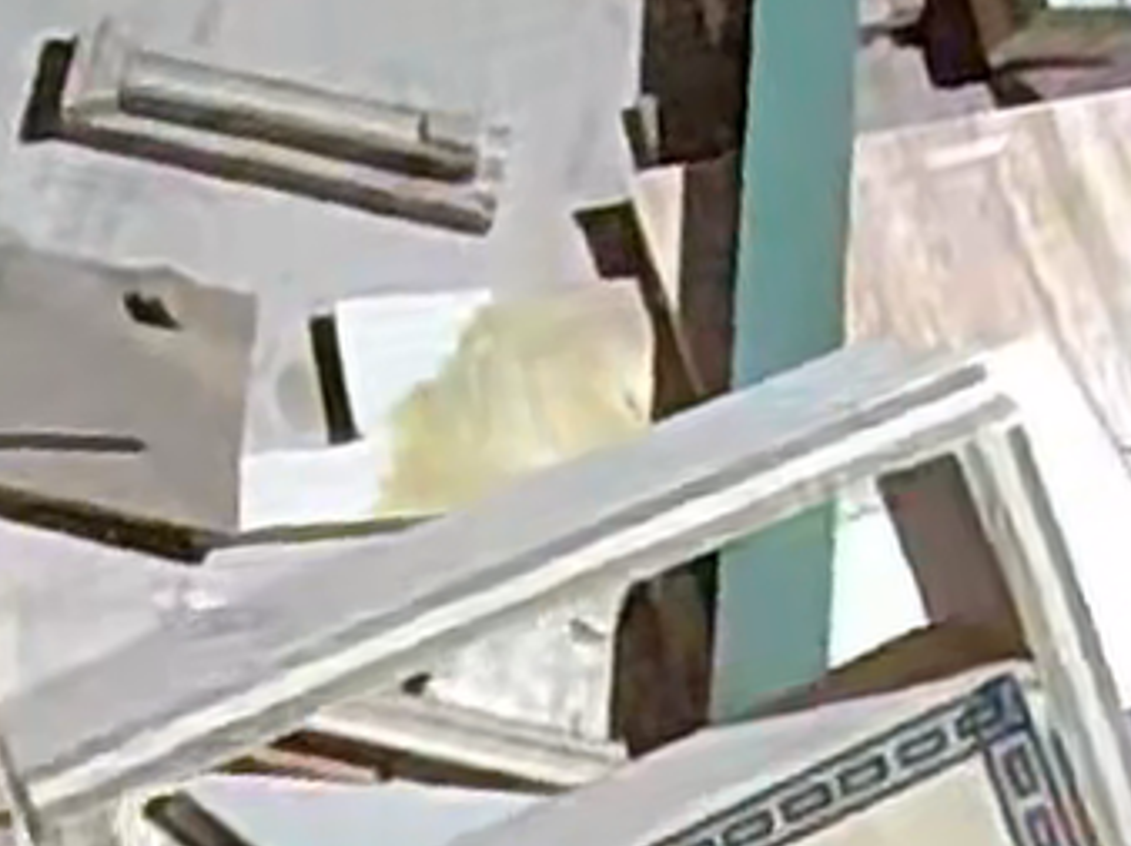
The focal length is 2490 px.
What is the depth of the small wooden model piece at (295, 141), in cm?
85.8
